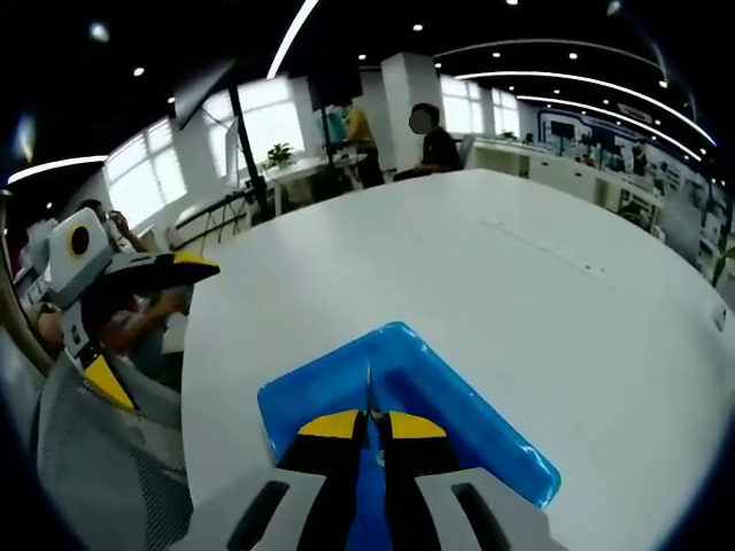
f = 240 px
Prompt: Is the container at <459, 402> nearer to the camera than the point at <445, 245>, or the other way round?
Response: container at <459, 402>

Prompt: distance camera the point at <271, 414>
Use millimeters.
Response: 138

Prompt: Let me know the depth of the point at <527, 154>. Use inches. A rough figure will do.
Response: 74

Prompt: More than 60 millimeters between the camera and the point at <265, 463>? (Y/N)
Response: Y.

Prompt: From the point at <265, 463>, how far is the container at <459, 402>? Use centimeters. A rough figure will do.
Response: 16

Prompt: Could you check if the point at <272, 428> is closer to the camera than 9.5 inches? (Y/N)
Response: Y.

